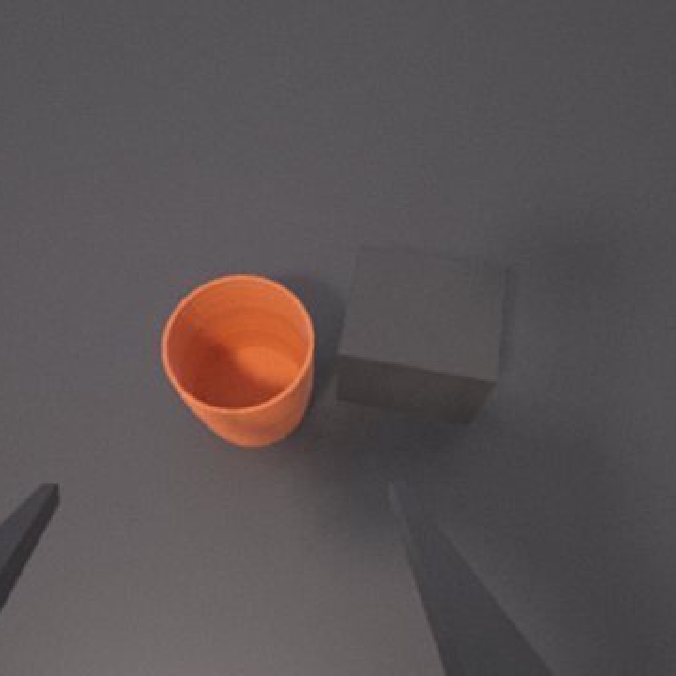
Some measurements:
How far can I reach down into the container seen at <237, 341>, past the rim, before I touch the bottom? 7 cm
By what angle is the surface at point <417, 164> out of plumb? 90°
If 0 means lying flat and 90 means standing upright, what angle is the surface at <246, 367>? 0°
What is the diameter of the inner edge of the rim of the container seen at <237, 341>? 6 cm
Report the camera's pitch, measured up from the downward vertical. 25°
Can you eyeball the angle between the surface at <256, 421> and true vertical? 1°
